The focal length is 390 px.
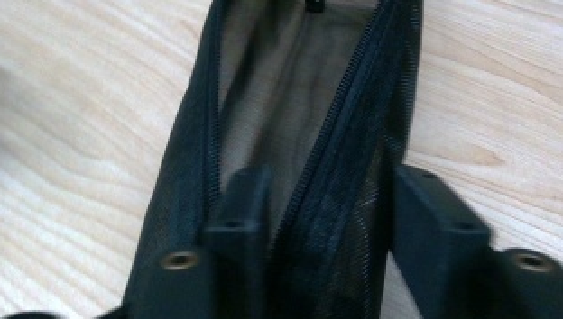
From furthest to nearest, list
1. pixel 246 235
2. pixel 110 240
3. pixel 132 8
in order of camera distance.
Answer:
1. pixel 132 8
2. pixel 110 240
3. pixel 246 235

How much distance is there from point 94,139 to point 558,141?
0.22 metres

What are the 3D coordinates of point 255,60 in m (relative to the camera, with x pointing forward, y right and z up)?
(0.196, -0.013, 0.048)

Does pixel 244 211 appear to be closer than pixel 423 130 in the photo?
Yes

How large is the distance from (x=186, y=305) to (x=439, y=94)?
176 mm

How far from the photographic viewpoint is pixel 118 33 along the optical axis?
0.782 ft

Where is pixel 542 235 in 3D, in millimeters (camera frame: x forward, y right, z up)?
(153, 105, -31)

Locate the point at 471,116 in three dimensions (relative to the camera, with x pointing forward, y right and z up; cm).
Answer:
(18.8, 9.2, 2.1)

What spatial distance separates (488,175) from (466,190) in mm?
13

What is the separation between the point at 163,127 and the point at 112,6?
0.11 meters

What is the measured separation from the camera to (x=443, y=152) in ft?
0.58

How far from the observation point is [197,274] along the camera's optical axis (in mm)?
65

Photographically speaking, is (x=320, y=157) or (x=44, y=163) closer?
(x=320, y=157)

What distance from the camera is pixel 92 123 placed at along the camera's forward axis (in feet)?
0.66

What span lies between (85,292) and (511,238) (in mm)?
170

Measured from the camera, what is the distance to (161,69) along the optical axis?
219mm

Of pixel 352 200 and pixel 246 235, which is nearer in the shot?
pixel 246 235

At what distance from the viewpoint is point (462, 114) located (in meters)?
0.19

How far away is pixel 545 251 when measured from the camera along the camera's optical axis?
14.9 centimetres

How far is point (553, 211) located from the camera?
0.519 ft

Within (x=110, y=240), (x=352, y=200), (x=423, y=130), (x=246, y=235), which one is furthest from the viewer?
(x=423, y=130)

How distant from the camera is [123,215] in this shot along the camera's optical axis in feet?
0.56

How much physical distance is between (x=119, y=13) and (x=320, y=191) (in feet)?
0.71
